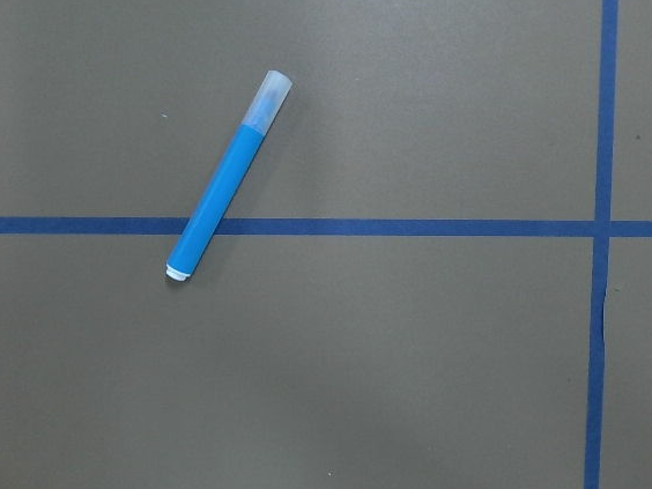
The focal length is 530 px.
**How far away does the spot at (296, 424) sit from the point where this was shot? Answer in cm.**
Close to 32.8 cm.

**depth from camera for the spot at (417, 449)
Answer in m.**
Its depth is about 0.333 m.

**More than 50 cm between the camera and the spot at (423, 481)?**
nope

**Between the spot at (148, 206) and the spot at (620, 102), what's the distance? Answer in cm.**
Roughly 29.4 cm in a straight line.

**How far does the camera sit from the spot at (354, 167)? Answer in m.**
Approximately 0.322 m.

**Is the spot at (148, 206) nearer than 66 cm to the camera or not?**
yep

